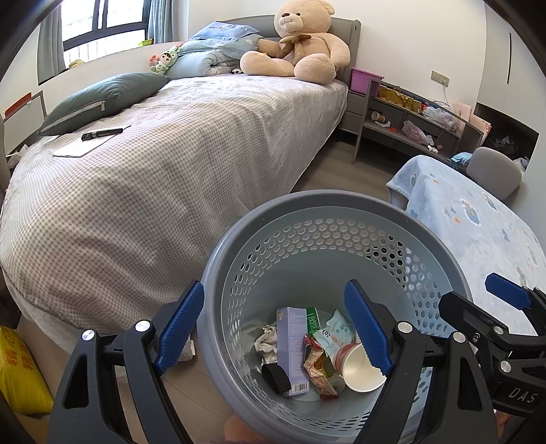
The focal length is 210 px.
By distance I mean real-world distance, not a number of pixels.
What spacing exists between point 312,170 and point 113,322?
116.1 cm

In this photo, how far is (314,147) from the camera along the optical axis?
3.021 feet

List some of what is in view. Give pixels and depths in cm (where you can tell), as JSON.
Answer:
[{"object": "yellow bag", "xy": [20, 372]}, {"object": "dark pillow", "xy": [102, 99]}, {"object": "grey perforated trash bin", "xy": [328, 202], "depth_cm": 24.1}, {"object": "purple box", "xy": [292, 348], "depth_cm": 29.3}, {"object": "teddy bear", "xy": [300, 41]}, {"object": "white paper cup", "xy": [360, 371]}]

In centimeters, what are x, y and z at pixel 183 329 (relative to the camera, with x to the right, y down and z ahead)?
(-4.1, 4.4, 8.3)

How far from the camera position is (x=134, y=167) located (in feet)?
0.74

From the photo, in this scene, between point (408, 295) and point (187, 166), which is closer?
point (408, 295)

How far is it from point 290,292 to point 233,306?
0.14m

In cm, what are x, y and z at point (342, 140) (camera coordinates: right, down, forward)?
(55.6, -76.2, 153.8)

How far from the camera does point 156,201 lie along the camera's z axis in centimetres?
27.0

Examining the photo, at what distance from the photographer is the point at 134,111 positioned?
1.212 ft

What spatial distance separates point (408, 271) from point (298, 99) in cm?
62.3

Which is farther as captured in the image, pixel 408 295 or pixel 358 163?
pixel 358 163

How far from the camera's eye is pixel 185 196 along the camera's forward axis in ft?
1.05

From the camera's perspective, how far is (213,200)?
1.296 ft

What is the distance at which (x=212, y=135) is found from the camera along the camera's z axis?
334mm

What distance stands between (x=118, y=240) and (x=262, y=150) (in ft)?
1.30

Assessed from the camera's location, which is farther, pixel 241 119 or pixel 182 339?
pixel 241 119

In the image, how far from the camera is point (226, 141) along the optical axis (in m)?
0.37
